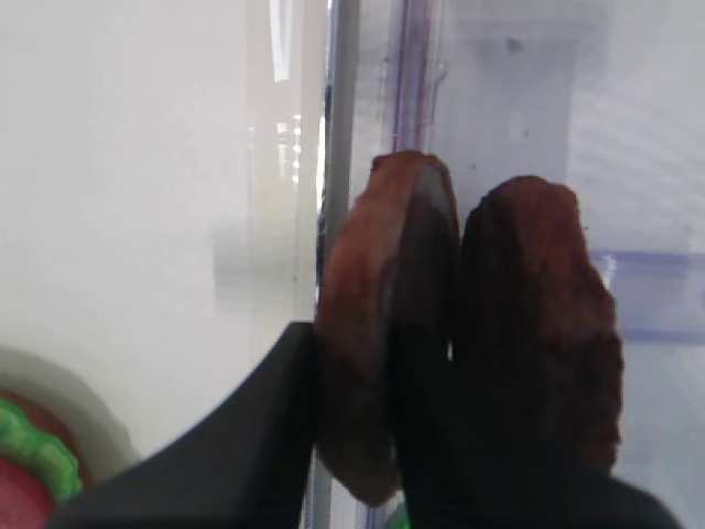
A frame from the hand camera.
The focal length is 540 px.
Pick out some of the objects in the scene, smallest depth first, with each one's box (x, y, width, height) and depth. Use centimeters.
1. clear plastic container: [349, 0, 356, 527], 18.0 cm
2. clear plastic container: [0, 0, 327, 483], 18.1 cm

